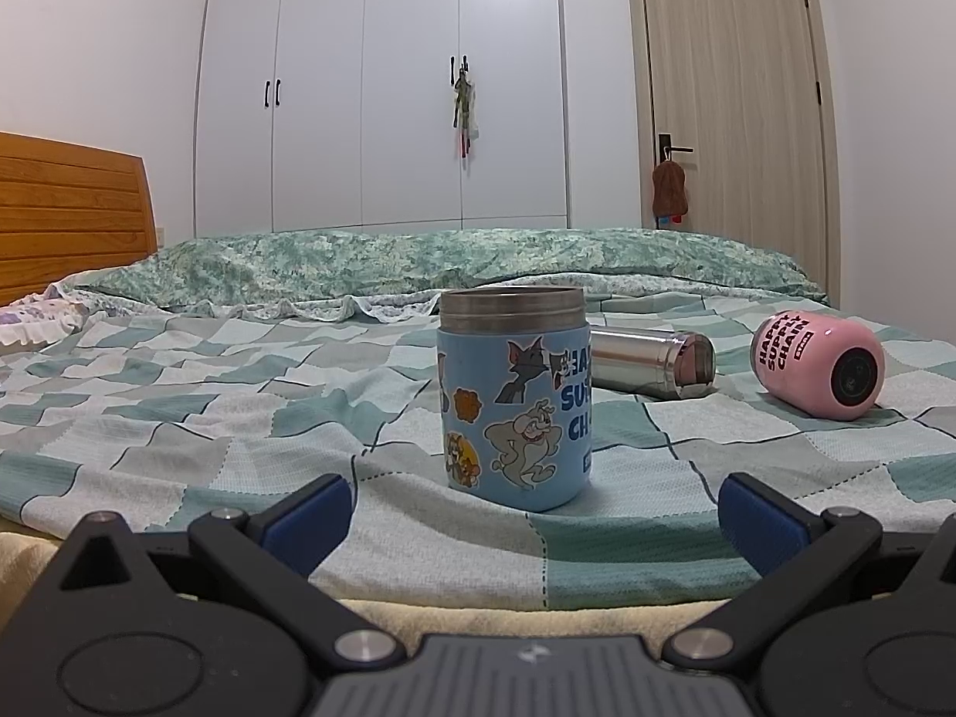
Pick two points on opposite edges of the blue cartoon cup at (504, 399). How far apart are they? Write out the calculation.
Physical span ≈ 7.7 cm
Edge pixels: (440, 400), (590, 398)
Span in the image = √((590 - 440)² + (400 - 398)²) = 150 px
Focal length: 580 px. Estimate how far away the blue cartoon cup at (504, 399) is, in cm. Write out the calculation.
Depth = focal length · physical span / span in the image = 580 · 7.7 / 150 = 29.8 cm
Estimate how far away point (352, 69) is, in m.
2.249
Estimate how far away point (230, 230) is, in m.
2.364
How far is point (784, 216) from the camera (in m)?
2.324
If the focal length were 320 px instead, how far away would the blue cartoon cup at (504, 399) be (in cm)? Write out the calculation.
Depth = focal length · physical span / span in the image = 320 · 7.7 / 150 = 16.4 cm
